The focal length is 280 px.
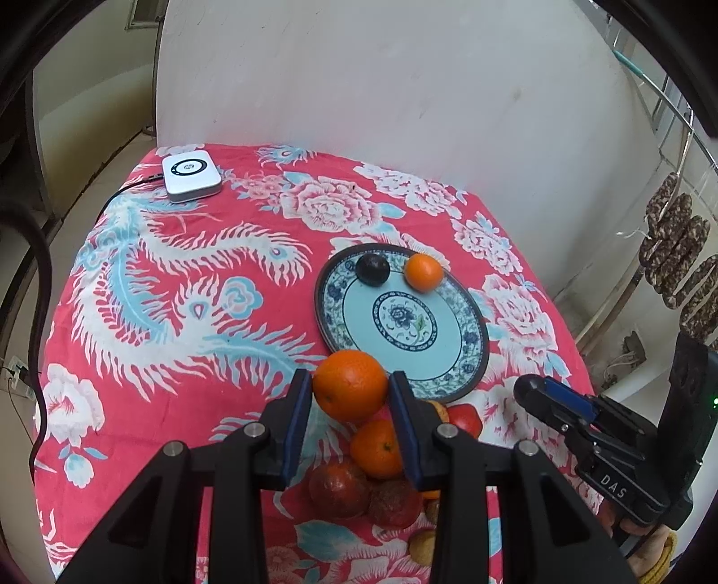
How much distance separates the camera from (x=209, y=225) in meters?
0.215

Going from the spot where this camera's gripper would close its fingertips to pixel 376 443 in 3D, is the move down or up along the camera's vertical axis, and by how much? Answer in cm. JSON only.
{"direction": "down", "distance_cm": 3.5}

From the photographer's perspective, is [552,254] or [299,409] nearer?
[299,409]

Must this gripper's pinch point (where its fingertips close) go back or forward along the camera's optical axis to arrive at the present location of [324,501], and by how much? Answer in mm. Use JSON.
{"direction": "back", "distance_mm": 24}

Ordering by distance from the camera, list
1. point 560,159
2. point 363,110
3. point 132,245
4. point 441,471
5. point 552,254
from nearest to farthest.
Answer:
1. point 441,471
2. point 132,245
3. point 363,110
4. point 560,159
5. point 552,254

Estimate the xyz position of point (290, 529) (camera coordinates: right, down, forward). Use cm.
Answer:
(-3.0, 11.7, 10.8)

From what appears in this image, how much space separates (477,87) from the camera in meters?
0.280

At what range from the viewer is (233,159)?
0.289 m

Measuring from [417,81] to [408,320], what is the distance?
331 millimetres

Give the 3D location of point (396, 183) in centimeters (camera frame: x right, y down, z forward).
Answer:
(7.3, -18.2, 37.0)

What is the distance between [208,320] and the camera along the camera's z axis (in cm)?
16.6

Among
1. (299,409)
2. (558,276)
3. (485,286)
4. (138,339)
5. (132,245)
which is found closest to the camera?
(299,409)

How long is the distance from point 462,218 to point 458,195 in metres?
0.079

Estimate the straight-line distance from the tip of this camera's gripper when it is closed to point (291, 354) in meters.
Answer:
0.054

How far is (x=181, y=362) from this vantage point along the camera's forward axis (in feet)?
0.473

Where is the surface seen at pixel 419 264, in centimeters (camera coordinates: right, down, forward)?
(6.0, -3.5, 22.0)

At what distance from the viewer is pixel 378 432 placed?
133 millimetres

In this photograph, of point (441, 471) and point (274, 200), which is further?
point (274, 200)

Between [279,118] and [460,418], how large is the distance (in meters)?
0.385

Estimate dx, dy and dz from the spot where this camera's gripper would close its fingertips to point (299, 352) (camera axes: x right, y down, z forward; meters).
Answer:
(-0.030, -0.006, 0.043)

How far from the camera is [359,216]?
0.283 metres

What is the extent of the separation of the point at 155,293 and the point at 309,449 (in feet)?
0.491

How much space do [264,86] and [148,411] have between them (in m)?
0.363

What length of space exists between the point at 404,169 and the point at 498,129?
0.627 feet

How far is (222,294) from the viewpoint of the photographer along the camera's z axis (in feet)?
0.593

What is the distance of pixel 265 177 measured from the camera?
282mm

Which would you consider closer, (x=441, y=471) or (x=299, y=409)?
(x=441, y=471)
